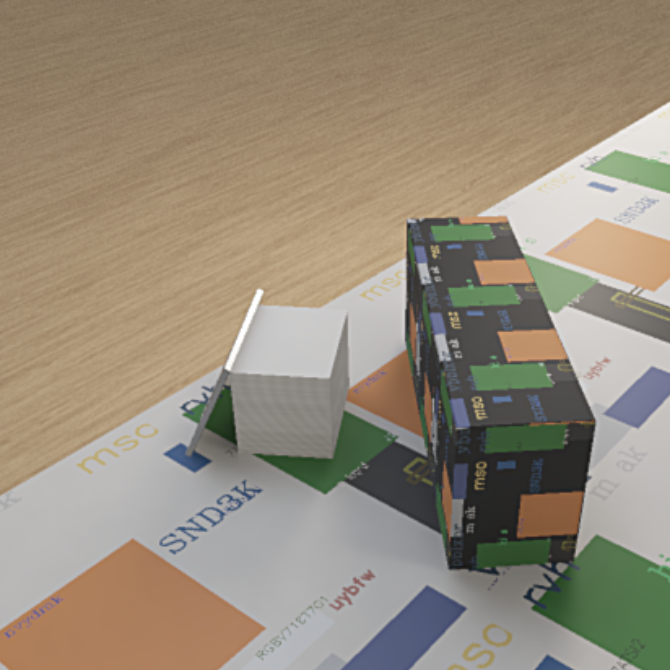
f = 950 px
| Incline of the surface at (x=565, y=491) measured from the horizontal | 90 degrees |
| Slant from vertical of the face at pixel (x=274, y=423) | 0 degrees |
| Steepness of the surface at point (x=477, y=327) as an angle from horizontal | 0 degrees |
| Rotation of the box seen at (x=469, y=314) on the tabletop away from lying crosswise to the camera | 88 degrees |
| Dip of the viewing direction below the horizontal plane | 32 degrees |
